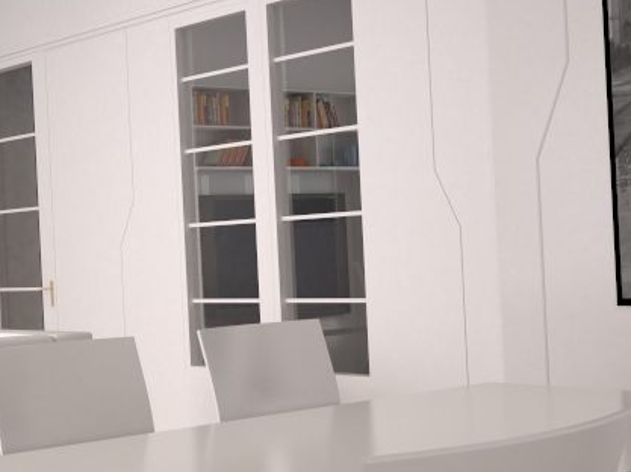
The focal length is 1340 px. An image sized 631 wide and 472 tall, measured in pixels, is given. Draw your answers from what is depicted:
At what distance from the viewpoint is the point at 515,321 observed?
5436mm

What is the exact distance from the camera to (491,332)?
226 inches

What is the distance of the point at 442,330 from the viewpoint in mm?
5937

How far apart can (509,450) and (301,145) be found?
517 centimetres

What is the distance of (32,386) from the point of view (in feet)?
11.3

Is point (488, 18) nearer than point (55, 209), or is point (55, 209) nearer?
point (488, 18)

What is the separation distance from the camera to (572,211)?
206 inches

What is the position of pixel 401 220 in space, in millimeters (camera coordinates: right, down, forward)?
(384, -71, 6092)

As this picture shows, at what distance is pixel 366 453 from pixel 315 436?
0.95 feet

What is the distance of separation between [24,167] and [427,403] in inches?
247

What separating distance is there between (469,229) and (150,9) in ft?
8.37

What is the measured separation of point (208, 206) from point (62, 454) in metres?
4.33

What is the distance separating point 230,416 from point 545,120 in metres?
2.10

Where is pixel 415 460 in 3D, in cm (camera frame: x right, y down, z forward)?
(10, 24, 143)

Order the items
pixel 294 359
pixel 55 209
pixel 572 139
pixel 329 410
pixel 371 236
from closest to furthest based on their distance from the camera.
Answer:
pixel 329 410 < pixel 294 359 < pixel 572 139 < pixel 371 236 < pixel 55 209

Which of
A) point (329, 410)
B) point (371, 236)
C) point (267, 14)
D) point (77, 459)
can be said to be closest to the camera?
point (77, 459)

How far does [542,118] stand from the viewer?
5.31 meters

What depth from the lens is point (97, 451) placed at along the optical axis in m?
2.92

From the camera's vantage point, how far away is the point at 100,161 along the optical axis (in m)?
7.84

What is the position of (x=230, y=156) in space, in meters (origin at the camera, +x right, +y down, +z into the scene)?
(-0.45, -0.42, 7.03)

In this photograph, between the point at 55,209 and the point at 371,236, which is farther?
the point at 55,209

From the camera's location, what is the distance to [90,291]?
7.96 m

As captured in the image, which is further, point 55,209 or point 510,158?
point 55,209
